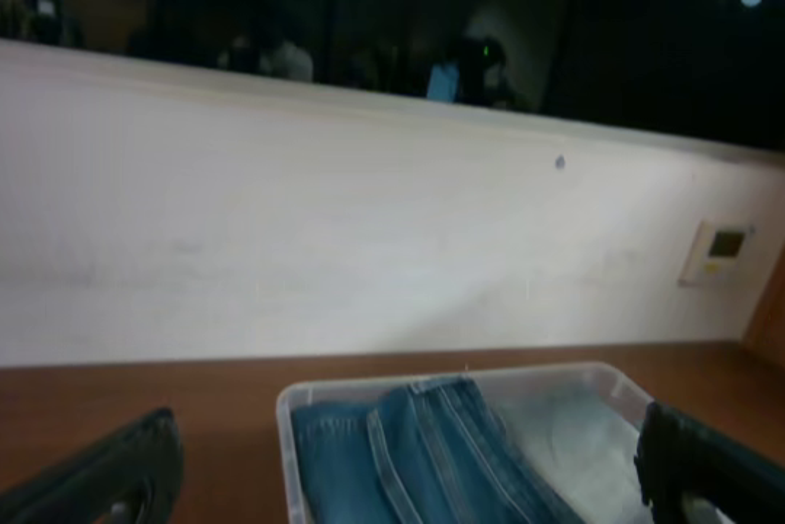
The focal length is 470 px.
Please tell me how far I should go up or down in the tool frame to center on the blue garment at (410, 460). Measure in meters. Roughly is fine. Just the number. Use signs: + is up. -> -0.24
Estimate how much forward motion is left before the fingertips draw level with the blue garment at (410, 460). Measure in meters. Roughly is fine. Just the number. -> 0.20
